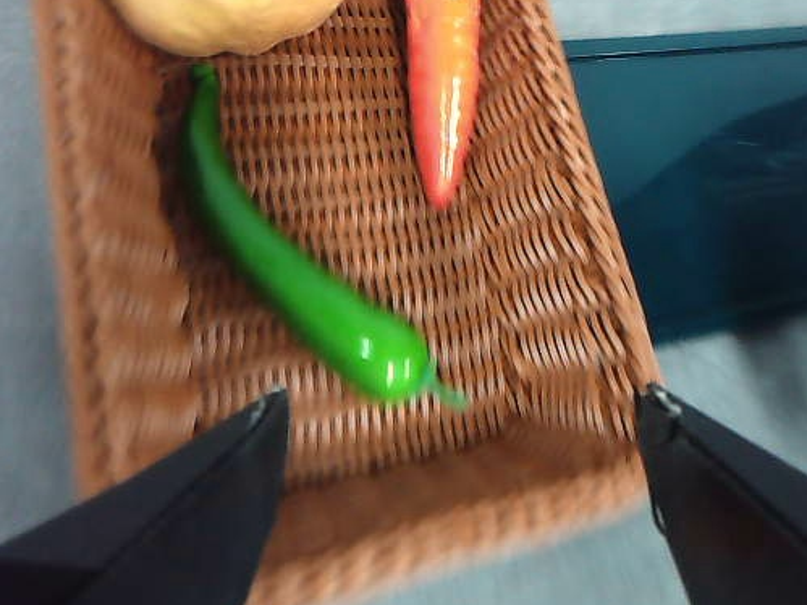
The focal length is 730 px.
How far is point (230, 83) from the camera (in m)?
0.320
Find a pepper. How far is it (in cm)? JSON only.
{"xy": [295, 280], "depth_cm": 27.4}
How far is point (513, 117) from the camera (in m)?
0.324
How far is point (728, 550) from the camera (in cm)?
9.8
